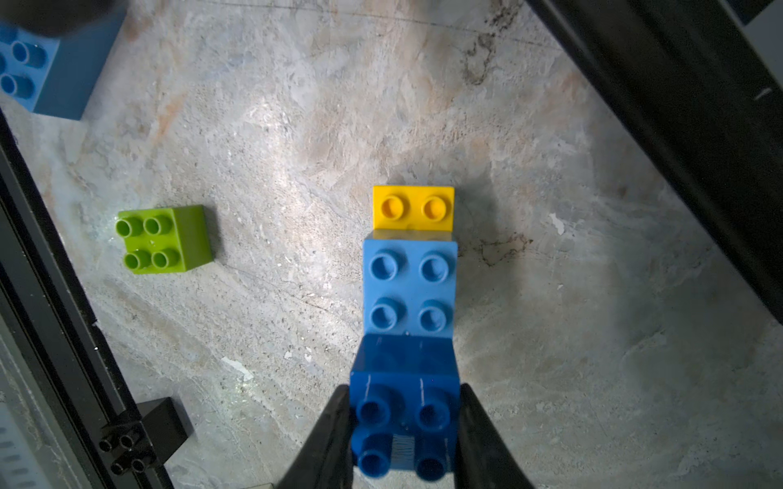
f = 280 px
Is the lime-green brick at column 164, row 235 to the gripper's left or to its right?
left
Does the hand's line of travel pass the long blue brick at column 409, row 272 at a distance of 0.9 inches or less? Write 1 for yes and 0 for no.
0
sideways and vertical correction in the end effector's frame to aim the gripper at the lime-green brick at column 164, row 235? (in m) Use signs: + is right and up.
-0.12, 0.03
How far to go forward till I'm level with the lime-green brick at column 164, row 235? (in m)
0.07
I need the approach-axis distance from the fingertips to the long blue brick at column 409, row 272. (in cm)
2
